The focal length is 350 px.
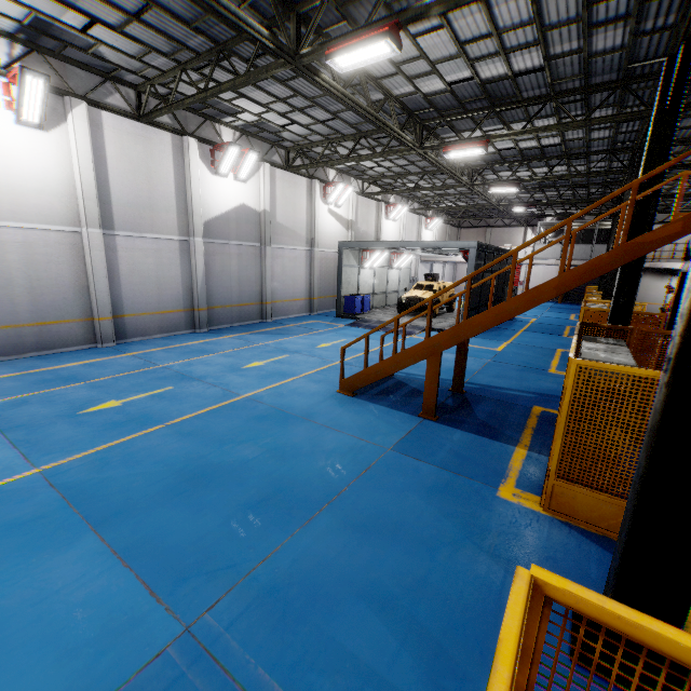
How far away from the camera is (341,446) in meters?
6.44

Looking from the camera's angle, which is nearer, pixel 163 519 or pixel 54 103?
pixel 163 519

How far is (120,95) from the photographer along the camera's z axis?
472 inches

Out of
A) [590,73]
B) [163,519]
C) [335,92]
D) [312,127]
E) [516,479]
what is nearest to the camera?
[163,519]

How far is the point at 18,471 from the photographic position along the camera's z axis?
535 centimetres

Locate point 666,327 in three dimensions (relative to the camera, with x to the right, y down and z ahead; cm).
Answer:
(644, -36, 693)

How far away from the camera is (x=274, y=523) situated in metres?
4.50

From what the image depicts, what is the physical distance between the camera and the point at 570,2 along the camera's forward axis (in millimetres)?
7750

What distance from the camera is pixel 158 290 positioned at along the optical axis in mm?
14086

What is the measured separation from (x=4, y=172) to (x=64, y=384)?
6629 millimetres

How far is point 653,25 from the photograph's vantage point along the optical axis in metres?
8.36

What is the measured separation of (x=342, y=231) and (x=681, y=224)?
20253mm

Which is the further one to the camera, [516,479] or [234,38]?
[234,38]

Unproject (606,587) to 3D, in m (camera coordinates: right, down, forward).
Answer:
(2.44, 2.27, 3.23)

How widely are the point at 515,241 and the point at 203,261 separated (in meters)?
36.7

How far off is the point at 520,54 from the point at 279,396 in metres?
11.6

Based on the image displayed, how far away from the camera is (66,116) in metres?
10.9

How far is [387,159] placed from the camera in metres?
19.7

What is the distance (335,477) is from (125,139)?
13919 mm

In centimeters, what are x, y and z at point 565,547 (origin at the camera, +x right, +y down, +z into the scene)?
(272, 251, 428)

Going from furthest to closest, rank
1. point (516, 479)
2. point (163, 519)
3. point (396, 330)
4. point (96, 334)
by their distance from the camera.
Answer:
point (96, 334) → point (396, 330) → point (516, 479) → point (163, 519)

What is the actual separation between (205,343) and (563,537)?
41.6 feet

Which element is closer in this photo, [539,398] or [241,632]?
[241,632]
